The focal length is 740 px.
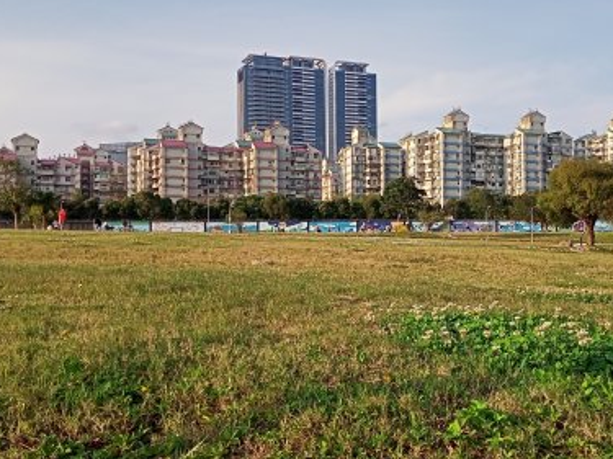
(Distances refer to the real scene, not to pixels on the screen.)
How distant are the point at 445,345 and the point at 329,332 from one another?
1319 millimetres

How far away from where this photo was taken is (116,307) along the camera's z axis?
9366 millimetres

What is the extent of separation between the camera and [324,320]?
340 inches

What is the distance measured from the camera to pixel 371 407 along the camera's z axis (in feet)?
17.0

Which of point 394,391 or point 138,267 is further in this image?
point 138,267

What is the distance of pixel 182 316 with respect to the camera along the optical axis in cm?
877

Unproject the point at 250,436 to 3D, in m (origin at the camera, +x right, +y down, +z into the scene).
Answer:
(-0.35, 1.34, 4.81)

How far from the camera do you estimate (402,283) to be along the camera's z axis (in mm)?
13766

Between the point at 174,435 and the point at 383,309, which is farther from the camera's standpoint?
the point at 383,309

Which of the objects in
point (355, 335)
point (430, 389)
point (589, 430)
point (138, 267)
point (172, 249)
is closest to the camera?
point (589, 430)

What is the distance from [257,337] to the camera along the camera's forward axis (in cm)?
751

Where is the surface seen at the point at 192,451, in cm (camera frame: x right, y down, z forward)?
(-69, 136, 459)

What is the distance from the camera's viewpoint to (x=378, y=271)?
17.0 metres

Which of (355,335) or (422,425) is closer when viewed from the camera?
(422,425)

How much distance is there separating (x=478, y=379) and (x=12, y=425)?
3389 mm

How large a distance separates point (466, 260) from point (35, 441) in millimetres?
20293

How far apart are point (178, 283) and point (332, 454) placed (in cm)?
830

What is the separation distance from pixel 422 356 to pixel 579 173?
43164 millimetres

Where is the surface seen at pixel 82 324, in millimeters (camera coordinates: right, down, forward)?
(-2354, 1006, 8066)

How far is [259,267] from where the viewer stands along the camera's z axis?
18.3 m

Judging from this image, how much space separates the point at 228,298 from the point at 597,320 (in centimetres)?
502

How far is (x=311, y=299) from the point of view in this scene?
10577mm

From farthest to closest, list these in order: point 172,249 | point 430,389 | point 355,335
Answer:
point 172,249 > point 355,335 > point 430,389
